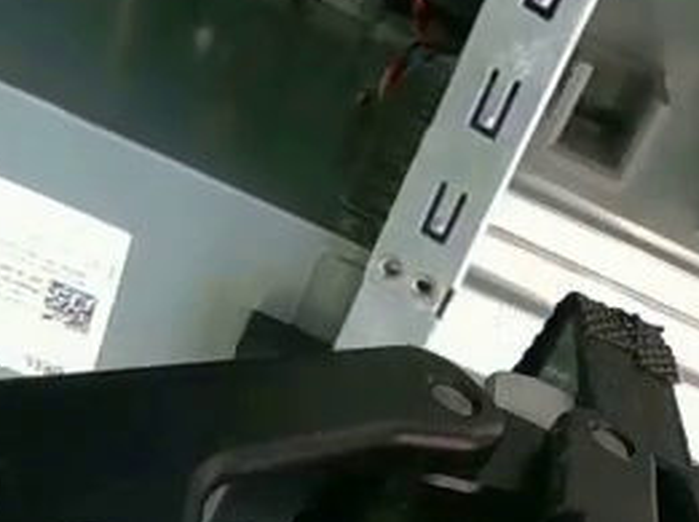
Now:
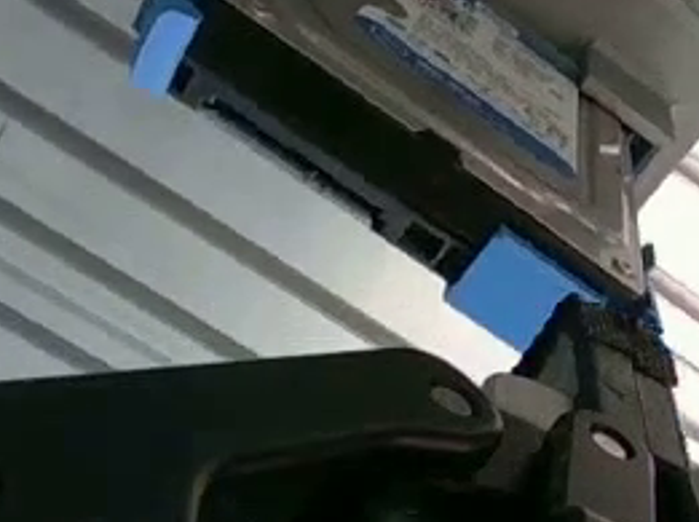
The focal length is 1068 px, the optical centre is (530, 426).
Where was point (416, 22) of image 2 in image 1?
out of view
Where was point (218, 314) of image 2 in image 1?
hidden
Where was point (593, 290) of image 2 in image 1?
out of view
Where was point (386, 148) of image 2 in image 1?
out of view
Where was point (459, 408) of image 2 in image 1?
on the gripper
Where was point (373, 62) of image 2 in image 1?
out of view
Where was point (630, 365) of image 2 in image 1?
on the gripper
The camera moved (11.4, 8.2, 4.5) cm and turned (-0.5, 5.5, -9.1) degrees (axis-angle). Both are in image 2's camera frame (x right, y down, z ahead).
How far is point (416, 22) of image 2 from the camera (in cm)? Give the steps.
Match in image 1: out of view, so can't triangulate
Estimated depth ≈ 25.2 cm
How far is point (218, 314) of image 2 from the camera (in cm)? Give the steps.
Match in image 1: hidden, so can't triangulate
Estimated depth ≈ 40.0 cm
